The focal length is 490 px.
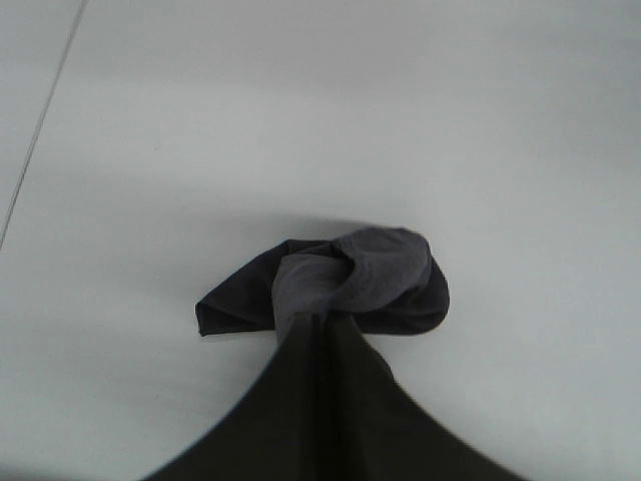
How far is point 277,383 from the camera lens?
8.5 centimetres

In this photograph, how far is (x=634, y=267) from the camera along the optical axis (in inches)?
15.25

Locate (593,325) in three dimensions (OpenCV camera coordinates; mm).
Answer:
(209, 81, 380)

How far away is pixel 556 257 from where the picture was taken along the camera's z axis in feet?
1.302

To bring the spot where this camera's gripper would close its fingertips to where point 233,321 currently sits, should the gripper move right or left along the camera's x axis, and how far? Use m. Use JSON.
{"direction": "left", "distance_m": 0.071}

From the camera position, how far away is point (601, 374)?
0.371 meters

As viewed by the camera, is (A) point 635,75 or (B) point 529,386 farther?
(A) point 635,75

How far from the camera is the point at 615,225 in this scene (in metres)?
0.397

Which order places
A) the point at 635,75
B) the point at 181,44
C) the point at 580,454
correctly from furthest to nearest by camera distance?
1. the point at 181,44
2. the point at 635,75
3. the point at 580,454

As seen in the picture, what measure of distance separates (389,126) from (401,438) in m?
0.396

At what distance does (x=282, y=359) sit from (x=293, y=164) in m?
0.363

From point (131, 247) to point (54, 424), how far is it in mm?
160

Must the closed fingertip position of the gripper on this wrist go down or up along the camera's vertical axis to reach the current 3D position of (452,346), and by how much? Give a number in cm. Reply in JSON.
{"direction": "down", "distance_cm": 6.8}

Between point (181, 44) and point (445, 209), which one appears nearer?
point (445, 209)

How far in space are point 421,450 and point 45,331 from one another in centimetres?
46.0

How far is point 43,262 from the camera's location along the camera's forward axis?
0.458m

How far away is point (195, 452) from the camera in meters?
0.065

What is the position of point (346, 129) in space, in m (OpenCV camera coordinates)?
(0.025, -0.081, 0.450)

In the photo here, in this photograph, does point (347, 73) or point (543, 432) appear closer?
point (543, 432)

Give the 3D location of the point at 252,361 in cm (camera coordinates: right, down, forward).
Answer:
(-5.4, 11.8, 41.0)

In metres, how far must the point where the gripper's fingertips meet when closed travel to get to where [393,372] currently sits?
0.292

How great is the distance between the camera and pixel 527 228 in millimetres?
406

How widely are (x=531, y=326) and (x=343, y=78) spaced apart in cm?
26.9

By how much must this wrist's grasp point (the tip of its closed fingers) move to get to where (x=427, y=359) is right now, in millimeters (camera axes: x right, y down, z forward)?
(86, 79, 270)

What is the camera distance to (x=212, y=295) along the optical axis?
16.74 inches

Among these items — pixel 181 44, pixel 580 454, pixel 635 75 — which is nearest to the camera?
pixel 580 454

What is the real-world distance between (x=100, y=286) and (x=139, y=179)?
0.336 feet
